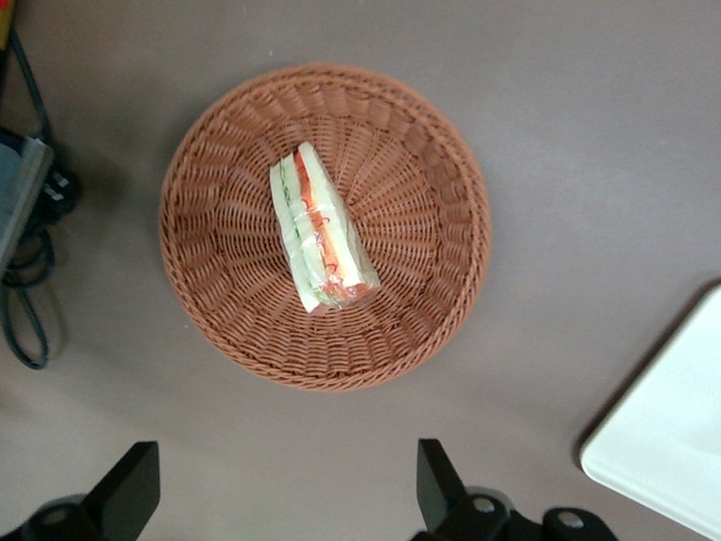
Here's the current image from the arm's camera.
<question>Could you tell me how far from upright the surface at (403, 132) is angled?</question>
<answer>Approximately 26°</answer>
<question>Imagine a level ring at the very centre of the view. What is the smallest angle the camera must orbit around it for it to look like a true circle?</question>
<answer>Approximately 16°</answer>
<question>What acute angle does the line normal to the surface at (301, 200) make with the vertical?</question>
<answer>Approximately 48°</answer>
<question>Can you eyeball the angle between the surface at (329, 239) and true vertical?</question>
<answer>Approximately 48°</answer>
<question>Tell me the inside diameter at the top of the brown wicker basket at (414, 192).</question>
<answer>Approximately 27 cm</answer>
